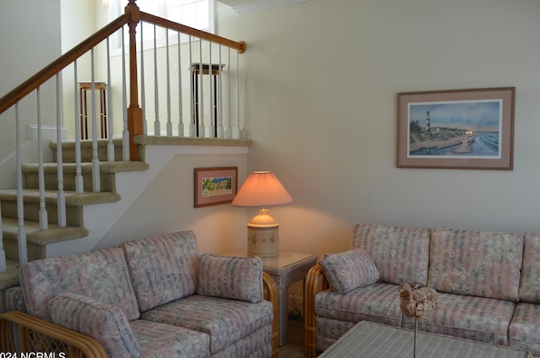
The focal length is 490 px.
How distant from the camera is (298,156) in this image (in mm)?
4179

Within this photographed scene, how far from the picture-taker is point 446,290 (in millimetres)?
3193

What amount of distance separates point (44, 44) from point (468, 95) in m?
3.50

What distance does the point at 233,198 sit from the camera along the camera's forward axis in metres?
4.31

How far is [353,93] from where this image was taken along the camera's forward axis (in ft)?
12.7

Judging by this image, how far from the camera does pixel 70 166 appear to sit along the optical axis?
11.1 feet

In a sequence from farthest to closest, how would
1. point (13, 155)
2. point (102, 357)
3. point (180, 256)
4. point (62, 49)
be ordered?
point (62, 49)
point (13, 155)
point (180, 256)
point (102, 357)

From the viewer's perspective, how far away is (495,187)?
3387 millimetres

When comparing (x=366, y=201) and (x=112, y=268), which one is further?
(x=366, y=201)

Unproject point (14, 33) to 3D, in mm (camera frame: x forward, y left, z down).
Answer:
(4012, 2095, -1186)

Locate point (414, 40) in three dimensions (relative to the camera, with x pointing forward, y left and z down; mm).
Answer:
(3600, -1070, -1026)

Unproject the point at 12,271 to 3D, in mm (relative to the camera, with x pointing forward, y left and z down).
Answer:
(2674, 1411, 506)

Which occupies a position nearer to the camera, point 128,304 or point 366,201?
point 128,304

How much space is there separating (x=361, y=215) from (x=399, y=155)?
0.57 metres

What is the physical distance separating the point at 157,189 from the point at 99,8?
10.1ft

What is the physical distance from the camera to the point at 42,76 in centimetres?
288

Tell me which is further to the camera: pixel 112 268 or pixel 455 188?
pixel 455 188

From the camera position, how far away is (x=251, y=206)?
12.1ft

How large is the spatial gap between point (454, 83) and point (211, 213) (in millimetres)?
2137

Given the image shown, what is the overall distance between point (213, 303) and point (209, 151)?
1.38 m

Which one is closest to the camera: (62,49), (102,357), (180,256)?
(102,357)

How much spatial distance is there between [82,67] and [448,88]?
3.94m

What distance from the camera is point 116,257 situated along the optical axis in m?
2.94
